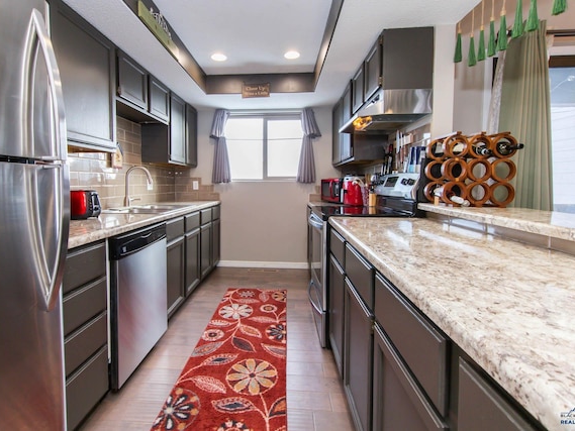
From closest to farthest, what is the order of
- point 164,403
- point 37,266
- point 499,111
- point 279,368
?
point 37,266 < point 164,403 < point 279,368 < point 499,111

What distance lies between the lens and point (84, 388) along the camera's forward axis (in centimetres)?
134

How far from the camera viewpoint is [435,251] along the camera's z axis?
1.05 meters

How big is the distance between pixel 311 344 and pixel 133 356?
3.80ft

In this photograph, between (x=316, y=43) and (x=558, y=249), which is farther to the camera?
(x=316, y=43)

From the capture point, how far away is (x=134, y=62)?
7.99 ft

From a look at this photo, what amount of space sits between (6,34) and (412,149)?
2.17 m

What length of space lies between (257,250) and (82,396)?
9.91 ft

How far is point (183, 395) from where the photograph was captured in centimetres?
162

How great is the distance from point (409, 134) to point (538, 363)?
7.55 feet

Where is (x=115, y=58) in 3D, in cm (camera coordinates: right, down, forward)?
(-124, -114, 218)

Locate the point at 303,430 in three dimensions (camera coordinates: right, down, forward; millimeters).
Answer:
(74, 997, 1417)

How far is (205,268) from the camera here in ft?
11.6

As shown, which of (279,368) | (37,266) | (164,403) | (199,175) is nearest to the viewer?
(37,266)

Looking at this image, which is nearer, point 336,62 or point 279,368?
point 279,368

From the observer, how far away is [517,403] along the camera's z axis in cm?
40

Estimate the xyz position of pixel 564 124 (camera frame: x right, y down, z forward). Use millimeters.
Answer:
(2258, -742, 2552)

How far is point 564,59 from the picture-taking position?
8.27 feet

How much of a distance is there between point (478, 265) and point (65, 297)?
1.48 metres

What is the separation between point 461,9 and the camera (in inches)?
73.3

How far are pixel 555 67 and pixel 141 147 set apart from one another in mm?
3833

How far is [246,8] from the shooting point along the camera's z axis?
2186 mm

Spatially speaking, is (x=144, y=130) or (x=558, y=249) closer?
(x=558, y=249)
